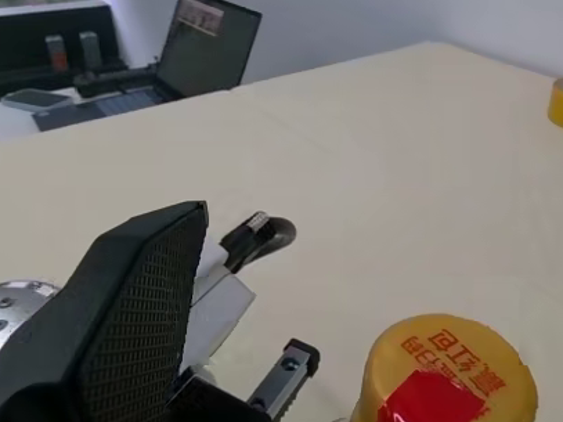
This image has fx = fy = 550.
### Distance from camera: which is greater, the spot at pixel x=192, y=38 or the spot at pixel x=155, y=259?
spot at pixel x=192, y=38

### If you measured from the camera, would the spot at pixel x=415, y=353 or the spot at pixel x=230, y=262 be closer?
spot at pixel x=415, y=353

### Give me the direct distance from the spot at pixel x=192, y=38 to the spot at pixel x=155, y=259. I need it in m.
1.018

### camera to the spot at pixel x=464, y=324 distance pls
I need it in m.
0.108

